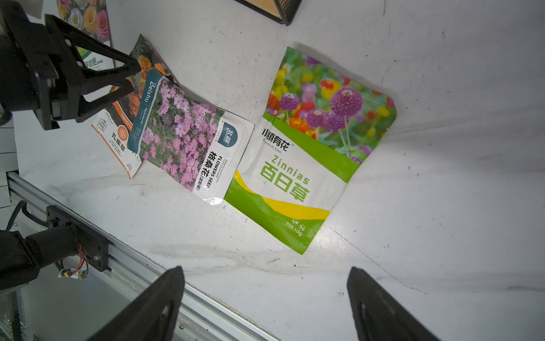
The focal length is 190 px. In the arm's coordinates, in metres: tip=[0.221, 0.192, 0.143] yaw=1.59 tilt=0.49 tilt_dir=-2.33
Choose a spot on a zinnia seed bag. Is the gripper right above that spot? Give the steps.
Zinnia seed bag: pixel (324, 123)
Going straight down, the gripper lands at: (307, 206)
Gap right in the picture: about 0.015 m
Gap up in the picture: about 0.082 m
Picture right, in the arm's axes = (cos(yaw), sin(yaw)) = (cos(1.59), sin(1.59)) = (-0.019, 1.000)
Picture up, in the arm's axes = (-sin(yaw), cos(yaw)) = (-1.000, -0.019)
Move = gap right * picture right + gap up * picture up = 0.015 * (-0.019, 1.000) + 0.082 * (-1.000, -0.019) = (-0.082, 0.013) m
New position = tip + move = (0.221, 0.192) + (-0.082, 0.013) = (0.139, 0.205) m
Length of the move = sqrt((-0.082)^2 + 0.013^2) = 0.083 m
Lined up (within 0.02 m)? 0.083 >= 0.02, so no
